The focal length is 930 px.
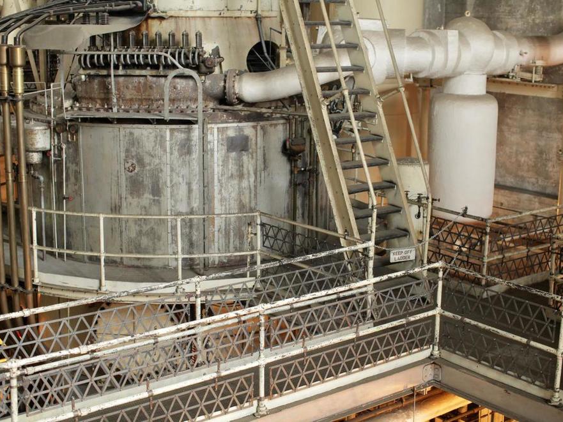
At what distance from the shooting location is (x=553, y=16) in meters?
16.9

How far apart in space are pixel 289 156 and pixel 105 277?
322 cm

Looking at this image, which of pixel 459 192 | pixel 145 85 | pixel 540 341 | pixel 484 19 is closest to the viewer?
pixel 540 341

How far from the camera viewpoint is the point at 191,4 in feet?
44.1

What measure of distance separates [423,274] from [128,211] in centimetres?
429

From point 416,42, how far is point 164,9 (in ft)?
12.4

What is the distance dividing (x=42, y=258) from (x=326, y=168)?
447cm

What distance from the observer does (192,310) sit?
13.4 meters

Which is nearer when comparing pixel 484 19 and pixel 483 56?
pixel 483 56

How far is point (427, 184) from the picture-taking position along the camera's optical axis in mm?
12464

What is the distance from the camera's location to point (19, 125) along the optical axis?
11770 millimetres

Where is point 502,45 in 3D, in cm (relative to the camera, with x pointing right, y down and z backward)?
(362, -272, -1516)

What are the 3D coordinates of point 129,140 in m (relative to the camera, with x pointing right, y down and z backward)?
(-2.12, -0.98, -12.94)

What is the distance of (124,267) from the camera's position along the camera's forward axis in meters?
13.4

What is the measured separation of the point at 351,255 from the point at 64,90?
5.29m

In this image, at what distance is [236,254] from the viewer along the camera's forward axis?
12.1 meters

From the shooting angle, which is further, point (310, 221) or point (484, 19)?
point (484, 19)

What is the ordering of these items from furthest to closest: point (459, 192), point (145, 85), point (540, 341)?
point (459, 192)
point (145, 85)
point (540, 341)

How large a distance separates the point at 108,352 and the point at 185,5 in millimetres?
6480

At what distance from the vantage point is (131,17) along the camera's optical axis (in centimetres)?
1308

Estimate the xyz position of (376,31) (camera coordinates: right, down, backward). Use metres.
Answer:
(1.38, -2.61, -13.49)

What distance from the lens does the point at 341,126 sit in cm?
1371
